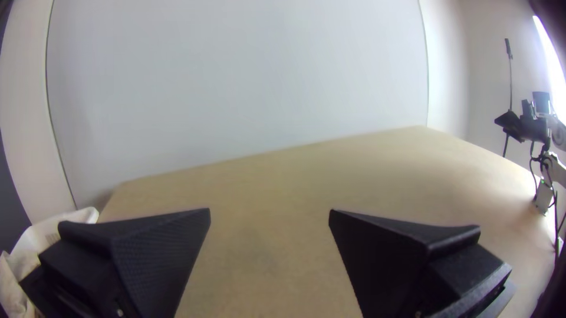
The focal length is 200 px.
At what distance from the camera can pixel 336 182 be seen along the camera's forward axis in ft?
1.170

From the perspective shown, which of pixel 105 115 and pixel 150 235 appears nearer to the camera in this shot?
pixel 150 235

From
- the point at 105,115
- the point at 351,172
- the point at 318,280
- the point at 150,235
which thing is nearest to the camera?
the point at 150,235

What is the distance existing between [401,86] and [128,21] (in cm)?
117.3

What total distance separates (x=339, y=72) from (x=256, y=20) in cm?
36.0

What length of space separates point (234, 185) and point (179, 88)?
1.235ft

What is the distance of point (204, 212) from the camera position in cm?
9.8

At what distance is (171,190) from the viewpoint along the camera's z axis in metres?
0.379

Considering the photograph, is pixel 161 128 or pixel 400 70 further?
pixel 400 70

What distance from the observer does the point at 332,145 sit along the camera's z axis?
534mm

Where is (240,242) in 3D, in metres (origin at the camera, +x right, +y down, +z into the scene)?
(-0.036, 0.102, 0.243)

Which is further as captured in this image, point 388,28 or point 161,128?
point 388,28

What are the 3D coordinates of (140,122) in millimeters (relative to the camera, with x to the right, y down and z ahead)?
(-405, -128, 540)

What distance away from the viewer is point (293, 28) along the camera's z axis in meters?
0.573

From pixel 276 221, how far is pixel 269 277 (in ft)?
0.313

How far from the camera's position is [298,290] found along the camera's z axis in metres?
0.173

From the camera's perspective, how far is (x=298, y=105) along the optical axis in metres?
0.684

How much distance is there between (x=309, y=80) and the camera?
66.3 centimetres

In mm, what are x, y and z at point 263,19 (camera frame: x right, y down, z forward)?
(-16, -463, 535)

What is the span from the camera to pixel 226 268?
0.206 meters

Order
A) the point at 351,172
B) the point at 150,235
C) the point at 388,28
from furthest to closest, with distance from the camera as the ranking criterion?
1. the point at 388,28
2. the point at 351,172
3. the point at 150,235

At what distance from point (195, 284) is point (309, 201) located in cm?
20.8

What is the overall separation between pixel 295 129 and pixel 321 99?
15.0 centimetres
